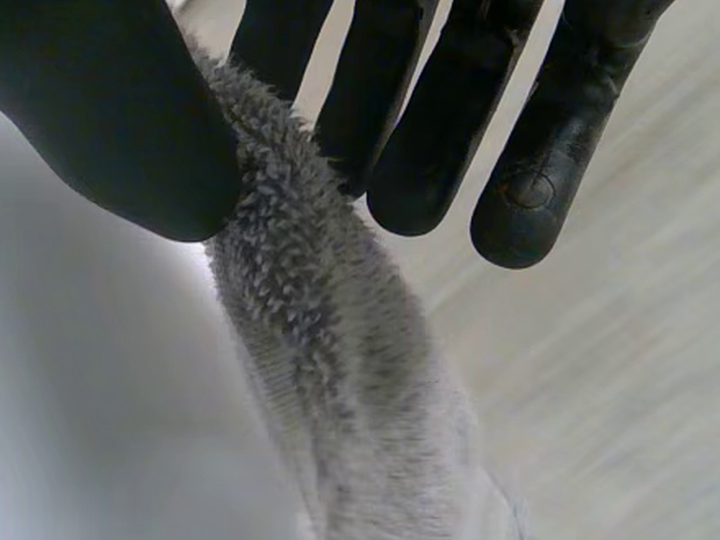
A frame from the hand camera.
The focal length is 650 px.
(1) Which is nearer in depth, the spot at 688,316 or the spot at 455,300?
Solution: spot at 688,316
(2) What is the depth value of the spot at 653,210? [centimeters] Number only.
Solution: 60.5
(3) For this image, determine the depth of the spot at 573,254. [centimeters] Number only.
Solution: 62.7
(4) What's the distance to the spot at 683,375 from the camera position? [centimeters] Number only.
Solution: 57.4
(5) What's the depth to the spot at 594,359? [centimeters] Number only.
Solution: 60.4
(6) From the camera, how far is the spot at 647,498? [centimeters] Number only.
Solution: 56.9
